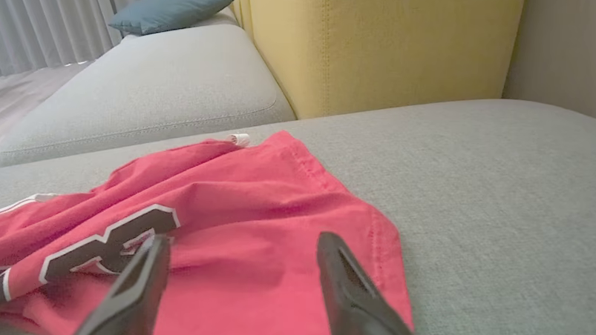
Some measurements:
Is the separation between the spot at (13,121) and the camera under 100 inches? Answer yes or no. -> Yes
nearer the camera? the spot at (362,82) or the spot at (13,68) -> The spot at (362,82)
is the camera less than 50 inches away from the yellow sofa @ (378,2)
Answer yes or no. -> Yes
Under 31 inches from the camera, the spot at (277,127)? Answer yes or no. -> Yes
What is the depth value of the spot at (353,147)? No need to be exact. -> ~14 inches
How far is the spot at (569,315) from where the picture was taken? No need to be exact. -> ~7 inches
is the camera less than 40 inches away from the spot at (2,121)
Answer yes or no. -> No
